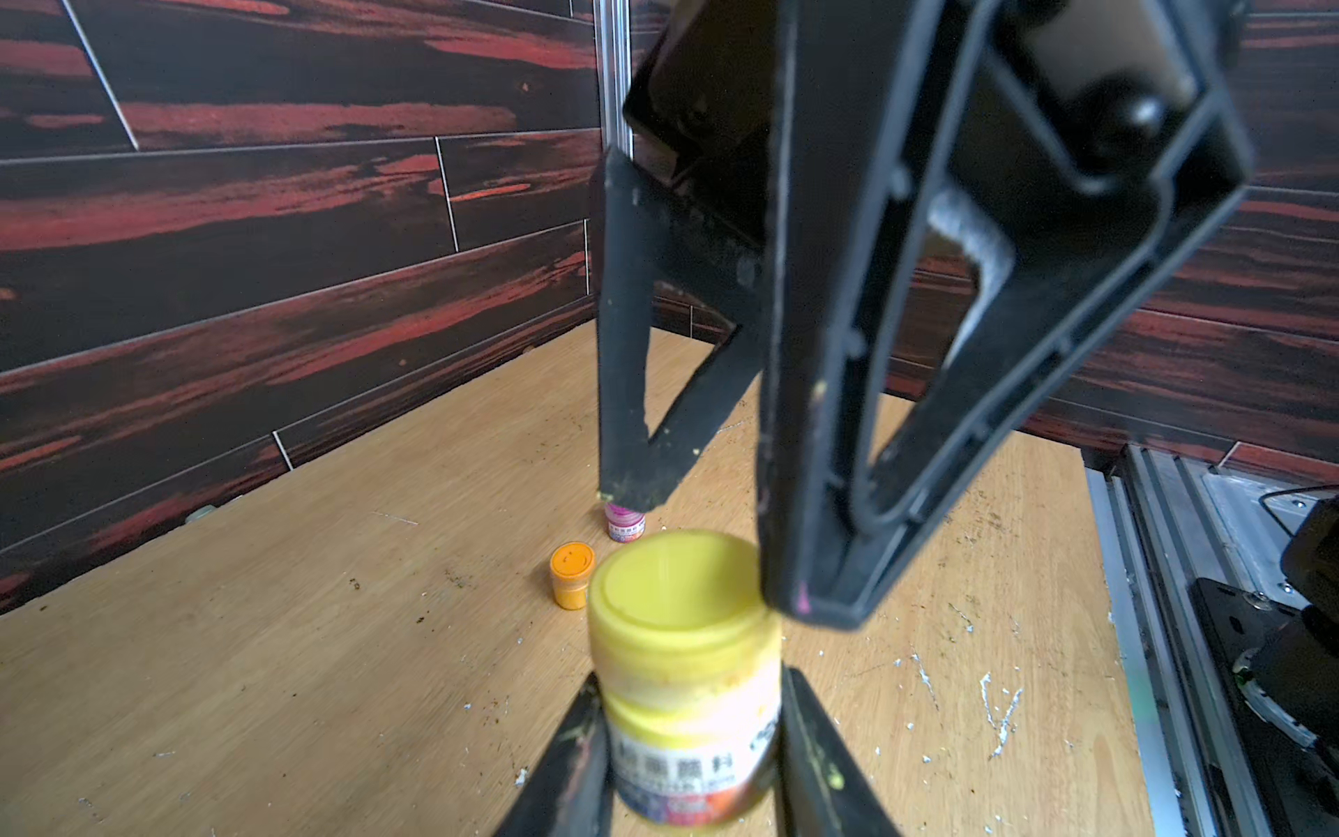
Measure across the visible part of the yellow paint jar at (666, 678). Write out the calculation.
True span ≈ 2.8 cm
Endpoints: (598, 678), (780, 678)
Span in the image = 780 - 598 = 182 px
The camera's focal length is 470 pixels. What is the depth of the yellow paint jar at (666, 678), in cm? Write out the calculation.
Distance = focal length × true span / span in the image = 470 × 2.8 / 182 = 7.2 cm
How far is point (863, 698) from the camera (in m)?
0.31
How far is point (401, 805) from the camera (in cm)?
24.8
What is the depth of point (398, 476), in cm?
45.2
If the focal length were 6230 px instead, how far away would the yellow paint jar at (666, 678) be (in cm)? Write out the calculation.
Distance = focal length × true span / span in the image = 6230 × 2.8 / 182 = 95.8 cm
